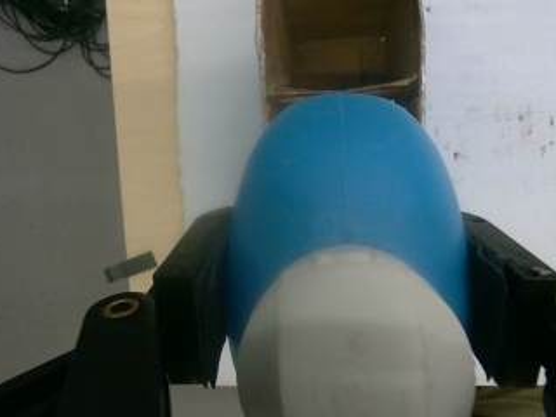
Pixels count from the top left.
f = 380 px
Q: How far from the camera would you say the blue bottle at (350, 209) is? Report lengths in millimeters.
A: 76
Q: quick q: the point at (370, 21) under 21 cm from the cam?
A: no
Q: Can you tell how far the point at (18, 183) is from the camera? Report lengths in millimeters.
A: 1211
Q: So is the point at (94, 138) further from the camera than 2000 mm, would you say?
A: no
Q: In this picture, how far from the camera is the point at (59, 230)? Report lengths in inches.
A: 47.3
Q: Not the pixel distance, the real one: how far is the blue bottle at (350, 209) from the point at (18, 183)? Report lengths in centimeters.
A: 140.0
